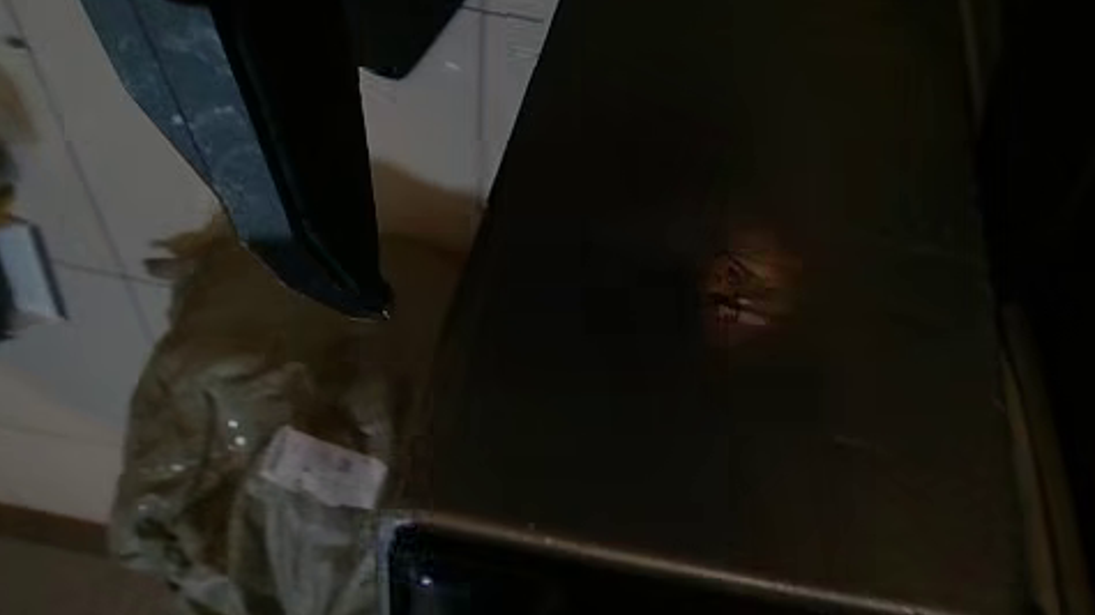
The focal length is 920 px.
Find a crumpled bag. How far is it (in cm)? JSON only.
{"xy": [259, 512], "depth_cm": 91.7}
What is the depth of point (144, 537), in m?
0.926
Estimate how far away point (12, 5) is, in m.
0.906
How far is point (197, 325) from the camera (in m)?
0.968
